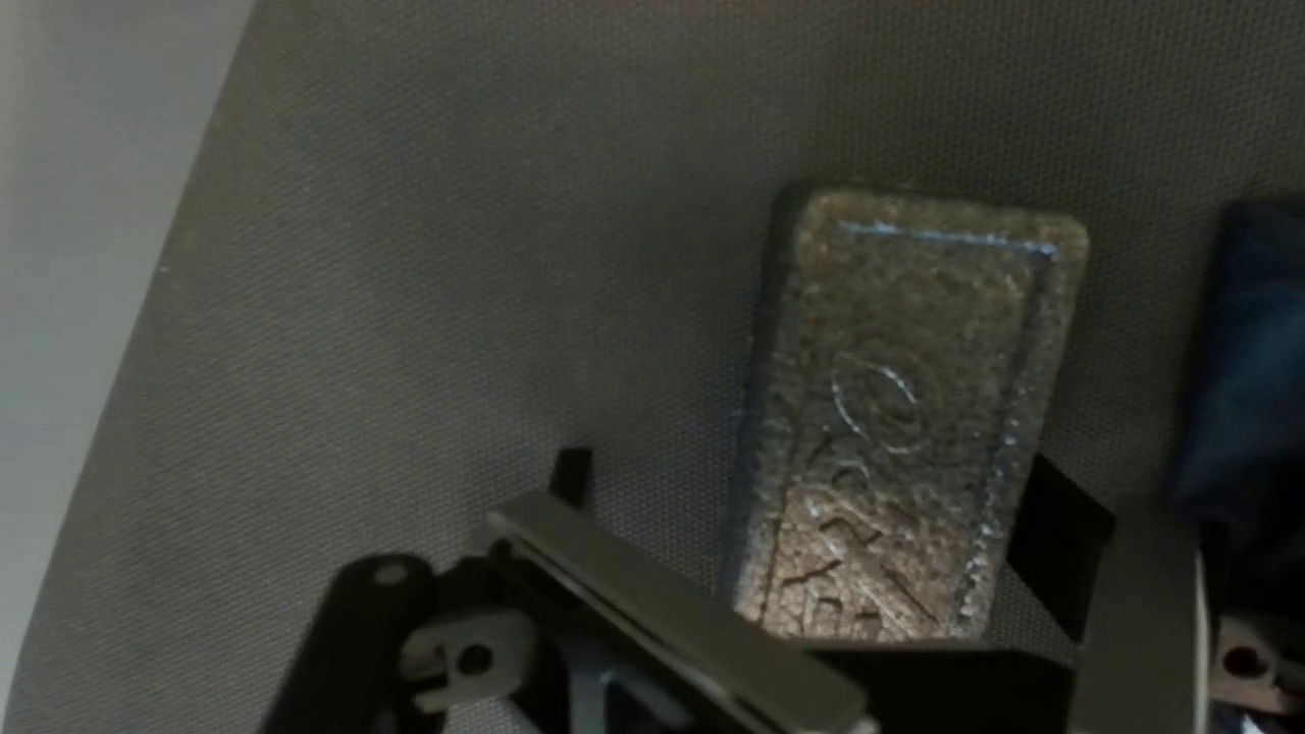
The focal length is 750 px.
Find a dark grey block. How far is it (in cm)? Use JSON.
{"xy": [918, 299], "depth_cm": 12.8}
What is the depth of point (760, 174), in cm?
14.9
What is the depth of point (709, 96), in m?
0.145
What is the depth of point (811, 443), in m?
0.136
